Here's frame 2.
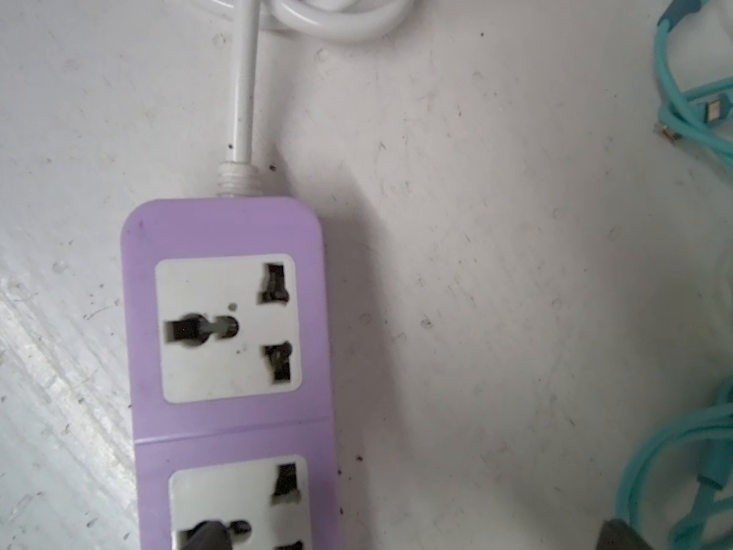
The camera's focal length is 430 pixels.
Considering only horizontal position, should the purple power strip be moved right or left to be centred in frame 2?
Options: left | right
right
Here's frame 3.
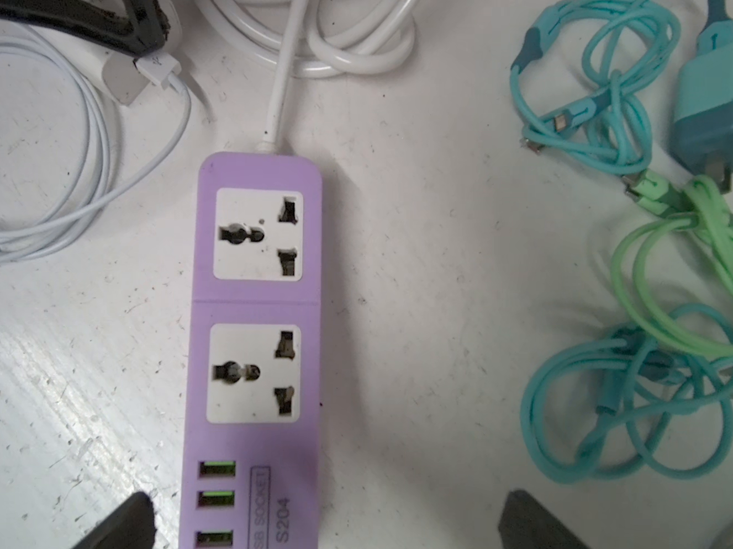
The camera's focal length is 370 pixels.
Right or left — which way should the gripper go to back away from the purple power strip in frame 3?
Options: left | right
right
